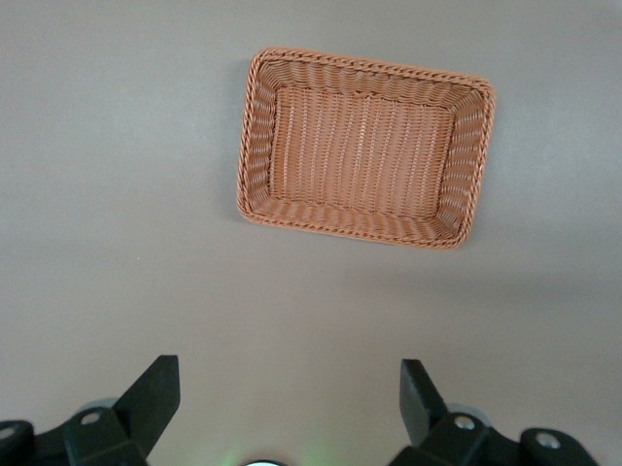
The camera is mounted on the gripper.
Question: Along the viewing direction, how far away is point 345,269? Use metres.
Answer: About 0.624 metres.

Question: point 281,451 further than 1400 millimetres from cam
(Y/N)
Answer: N.

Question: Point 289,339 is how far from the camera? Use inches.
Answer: About 25.5 inches.

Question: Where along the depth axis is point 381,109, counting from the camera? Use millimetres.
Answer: About 572 millimetres.

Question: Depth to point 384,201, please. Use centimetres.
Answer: About 59.9 centimetres.

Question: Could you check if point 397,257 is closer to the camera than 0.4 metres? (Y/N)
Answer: N.

